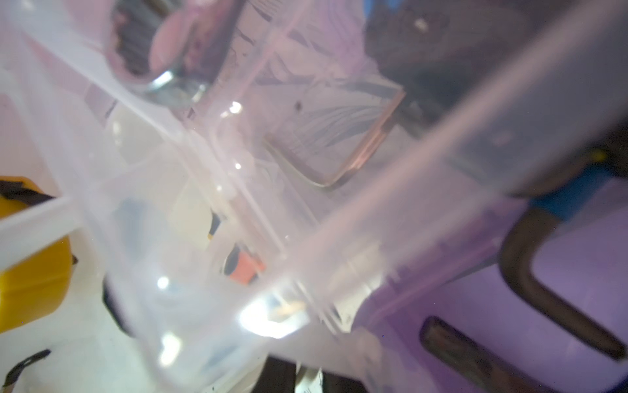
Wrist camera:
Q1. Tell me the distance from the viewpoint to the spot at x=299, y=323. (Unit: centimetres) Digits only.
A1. 11.0

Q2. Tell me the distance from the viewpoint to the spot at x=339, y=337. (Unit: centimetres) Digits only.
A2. 13.2

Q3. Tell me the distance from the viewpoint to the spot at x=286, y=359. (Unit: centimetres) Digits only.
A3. 6.9

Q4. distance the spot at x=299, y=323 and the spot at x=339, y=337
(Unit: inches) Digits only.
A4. 1.5

